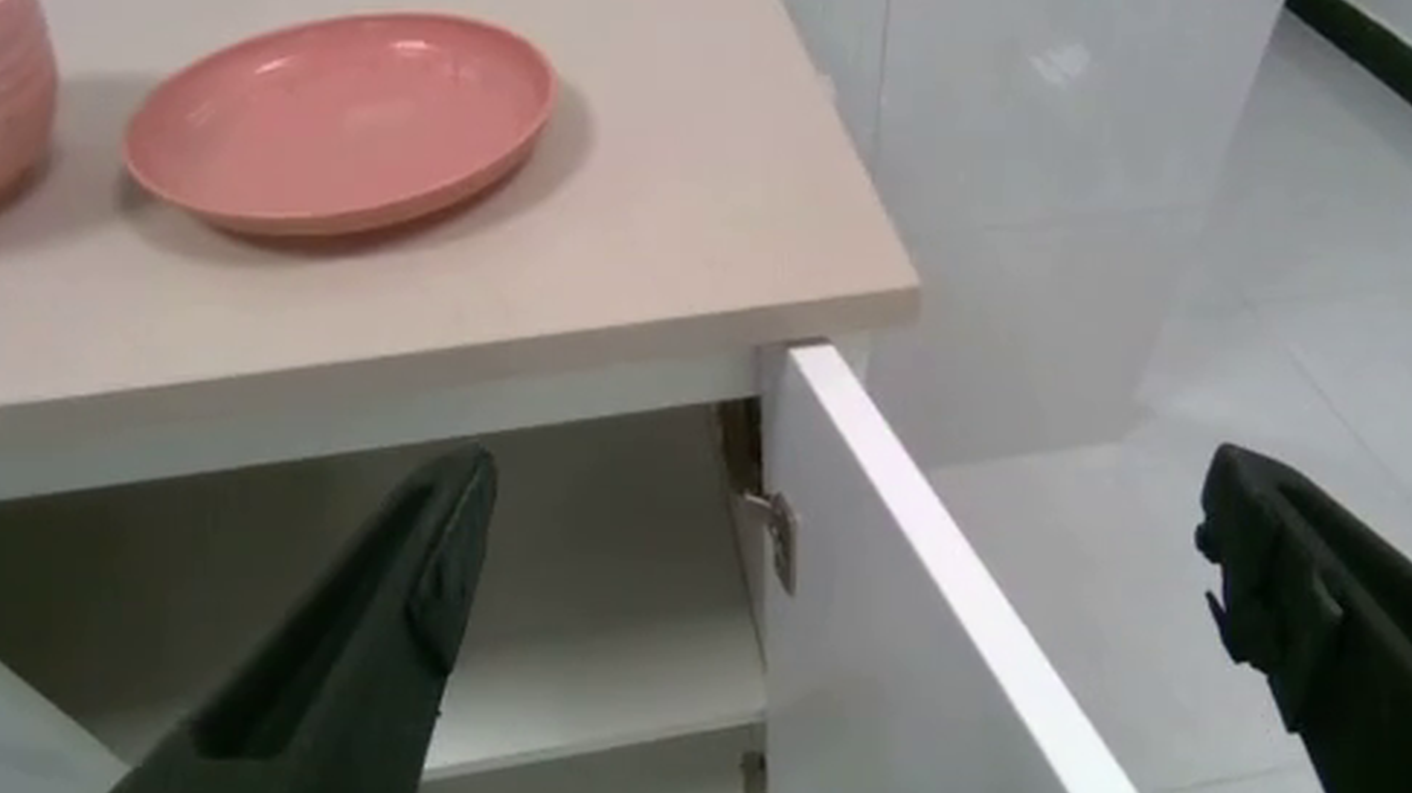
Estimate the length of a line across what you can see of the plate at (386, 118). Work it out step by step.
Physical size ≈ 16.6 cm
Opposite edges: (126, 162), (555, 90)
Apparent size = √((555 − 126)² + (162 − 90)²) = 435 px
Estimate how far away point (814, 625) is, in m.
0.434
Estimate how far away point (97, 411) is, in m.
0.298
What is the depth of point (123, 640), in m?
0.640
